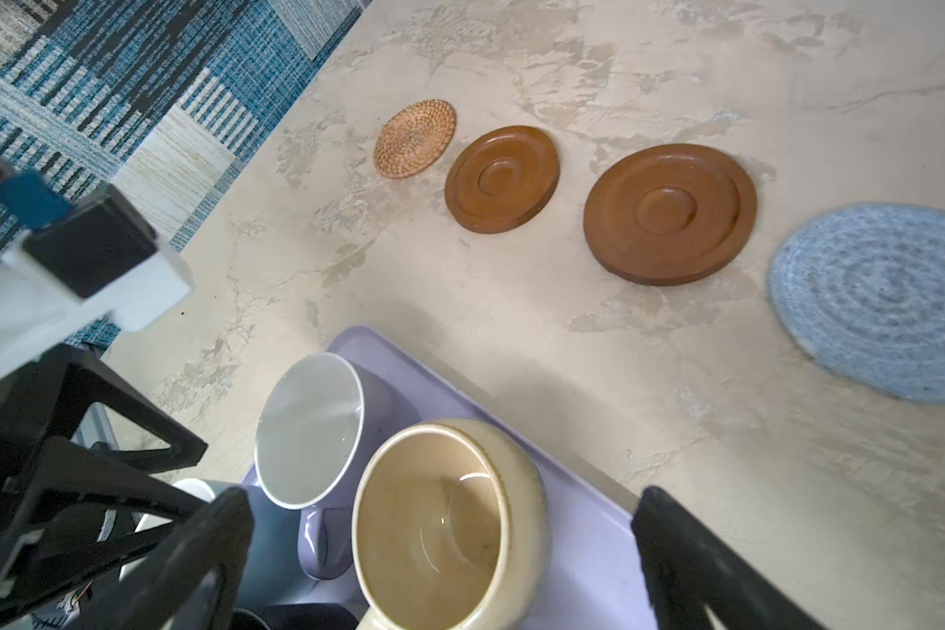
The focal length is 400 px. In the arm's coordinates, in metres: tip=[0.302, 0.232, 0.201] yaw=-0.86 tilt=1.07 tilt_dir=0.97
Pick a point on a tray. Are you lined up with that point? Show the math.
Tray: at (592, 602)
Where the gripper would land, going straight down: (550, 529)
Error right in the image ≈ 0.007 m
Error up in the image ≈ -0.031 m
Image right, in the arm's axes = (cos(yaw), sin(yaw)) = (cos(-0.86), sin(-0.86)) = (0.652, -0.758)
Image up, in the arm's axes = (-sin(yaw), cos(yaw)) = (0.758, 0.652)
Move = error right × image right + error up × image up = 0.007 × (0.652, -0.758) + (-0.031) × (0.758, 0.652) = (-0.019, -0.026) m
Goal = tip + move = (0.302, 0.232) + (-0.019, -0.026) = (0.283, 0.206) m
Length of the move = √((-0.019)² + (-0.026)²) = 0.032 m
Lined up (within 0.02 m)? 0.032 ≥ 0.02, so no
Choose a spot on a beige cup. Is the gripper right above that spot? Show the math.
Beige cup: at (451, 531)
Where the gripper would land, going straight down: (550, 529)
Error right in the image ≈ -0.073 m
Error up in the image ≈ 0.002 m
Image right, in the arm's axes = (cos(yaw), sin(yaw)) = (cos(-0.86), sin(-0.86)) = (0.652, -0.758)
Image up, in the arm's axes = (-sin(yaw), cos(yaw)) = (0.758, 0.652)
Move = error right × image right + error up × image up = -0.073 × (0.652, -0.758) + 0.002 × (0.758, 0.652) = (-0.046, 0.057) m
Goal = tip + move = (0.302, 0.232) + (-0.046, 0.057) = (0.256, 0.289) m
Length of the move = √((-0.046)² + 0.057²) = 0.073 m
Lined up (within 0.02 m)? 0.073 ≥ 0.02, so no
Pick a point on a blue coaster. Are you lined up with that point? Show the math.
Blue coaster: at (889, 277)
Where the gripper would land, going straight down: (550, 529)
Error right in the image ≈ 0.195 m
Error up in the image ≈ 0.111 m
Image right, in the arm's axes = (cos(yaw), sin(yaw)) = (cos(-0.86), sin(-0.86)) = (0.652, -0.758)
Image up, in the arm's axes = (-sin(yaw), cos(yaw)) = (0.758, 0.652)
Move = error right × image right + error up × image up = 0.195 × (0.652, -0.758) + 0.111 × (0.758, 0.652) = (0.211, -0.075) m
Goal = tip + move = (0.302, 0.232) + (0.211, -0.075) = (0.513, 0.157) m
Length of the move = √(0.211² + (-0.075)²) = 0.224 m
Lined up (within 0.02 m)? 0.224 ≥ 0.02, so no
